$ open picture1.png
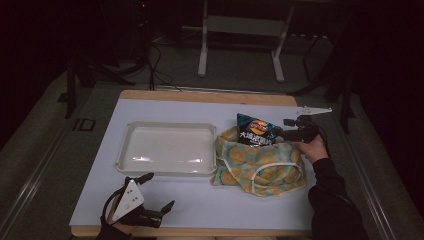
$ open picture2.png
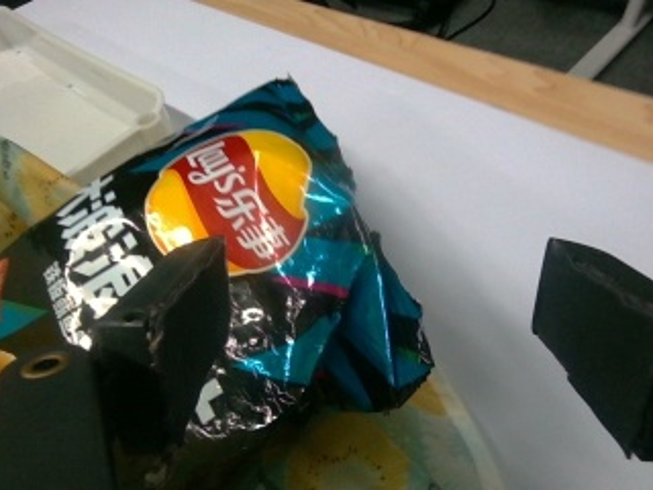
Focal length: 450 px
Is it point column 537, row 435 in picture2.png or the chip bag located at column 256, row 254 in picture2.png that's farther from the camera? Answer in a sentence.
Between point column 537, row 435 in picture2.png and the chip bag located at column 256, row 254 in picture2.png, the one lying at greater depth is point column 537, row 435 in picture2.png.

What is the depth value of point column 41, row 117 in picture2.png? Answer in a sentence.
The z-distance from the camera to point column 41, row 117 in picture2.png is 36.9 cm.

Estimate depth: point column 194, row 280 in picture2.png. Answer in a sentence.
Seen from the camera, point column 194, row 280 in picture2.png lies at a depth of 7.9 cm.

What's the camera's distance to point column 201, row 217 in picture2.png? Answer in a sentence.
The estimated depth of point column 201, row 217 in picture2.png from the camera is 14.0 cm.

